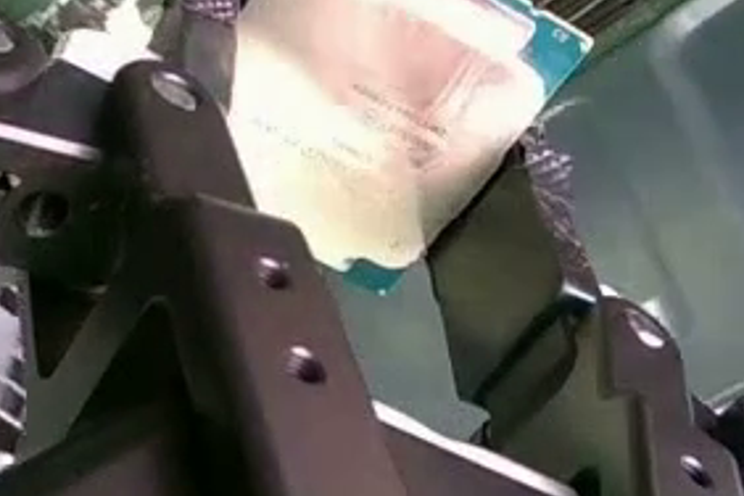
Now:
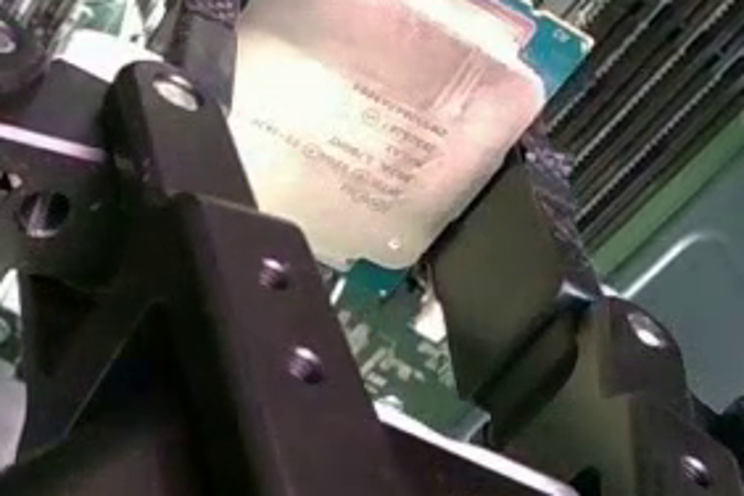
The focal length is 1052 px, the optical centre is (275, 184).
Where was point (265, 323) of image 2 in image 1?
on the gripper
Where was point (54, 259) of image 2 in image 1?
on the gripper
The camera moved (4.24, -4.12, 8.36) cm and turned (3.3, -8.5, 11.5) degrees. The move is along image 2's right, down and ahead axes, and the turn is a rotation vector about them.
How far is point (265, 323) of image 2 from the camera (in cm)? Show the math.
Match in image 1: it moves with the camera, so can't triangulate
Depth ≈ 7.9 cm
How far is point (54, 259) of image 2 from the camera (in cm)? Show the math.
Match in image 1: it moves with the camera, so can't triangulate
Depth ≈ 10.7 cm
